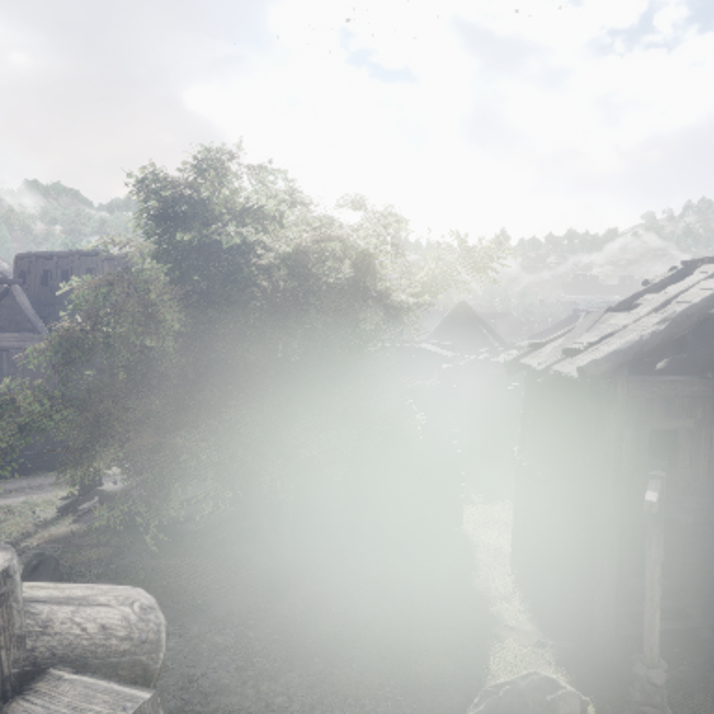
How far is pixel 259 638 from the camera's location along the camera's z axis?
1442 cm

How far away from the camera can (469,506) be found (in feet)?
83.7

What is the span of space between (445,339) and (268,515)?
21.1 m

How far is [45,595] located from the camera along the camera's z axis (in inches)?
115

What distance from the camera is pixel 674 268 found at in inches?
686

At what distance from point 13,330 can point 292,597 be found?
2556 cm

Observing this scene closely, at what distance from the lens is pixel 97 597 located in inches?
125

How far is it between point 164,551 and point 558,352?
13043 millimetres

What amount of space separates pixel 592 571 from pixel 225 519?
12.2 meters

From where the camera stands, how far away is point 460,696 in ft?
40.5

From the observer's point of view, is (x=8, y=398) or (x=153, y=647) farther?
(x=8, y=398)

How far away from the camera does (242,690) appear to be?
41.4ft

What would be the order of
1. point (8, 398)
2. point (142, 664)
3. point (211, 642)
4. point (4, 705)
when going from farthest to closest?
point (211, 642) > point (8, 398) > point (142, 664) > point (4, 705)

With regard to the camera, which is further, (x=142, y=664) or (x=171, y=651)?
(x=171, y=651)

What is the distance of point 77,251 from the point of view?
118ft

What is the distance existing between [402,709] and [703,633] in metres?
8.25

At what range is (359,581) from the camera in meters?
17.7

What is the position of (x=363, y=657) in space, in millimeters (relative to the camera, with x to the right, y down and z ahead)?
(288, 6568, 13656)

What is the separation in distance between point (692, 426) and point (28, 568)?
53.2 feet

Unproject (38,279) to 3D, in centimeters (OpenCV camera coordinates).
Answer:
(-1854, -474, 3871)

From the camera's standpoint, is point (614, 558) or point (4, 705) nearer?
point (4, 705)

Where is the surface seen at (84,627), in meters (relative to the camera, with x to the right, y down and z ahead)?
(-1.17, 1.20, 2.97)

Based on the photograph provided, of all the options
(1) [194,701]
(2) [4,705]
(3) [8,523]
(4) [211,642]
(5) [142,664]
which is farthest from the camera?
(3) [8,523]
